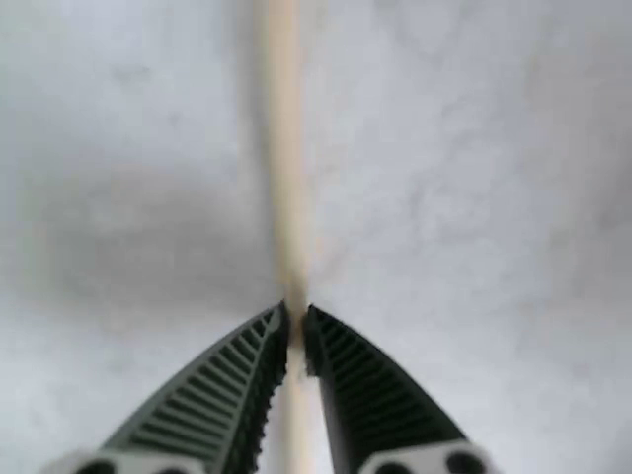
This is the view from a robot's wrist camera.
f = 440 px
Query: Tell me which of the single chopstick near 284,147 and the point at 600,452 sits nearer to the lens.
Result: The single chopstick near 284,147.
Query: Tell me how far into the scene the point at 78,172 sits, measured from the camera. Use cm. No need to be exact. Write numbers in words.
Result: Eleven centimetres.
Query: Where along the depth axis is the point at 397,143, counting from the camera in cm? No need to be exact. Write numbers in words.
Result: Eleven centimetres.
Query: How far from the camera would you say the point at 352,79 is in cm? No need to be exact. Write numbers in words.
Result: Ten centimetres.
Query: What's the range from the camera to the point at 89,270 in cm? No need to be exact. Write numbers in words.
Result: Twelve centimetres.
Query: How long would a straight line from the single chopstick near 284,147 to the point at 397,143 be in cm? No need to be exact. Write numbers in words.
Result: Three centimetres.
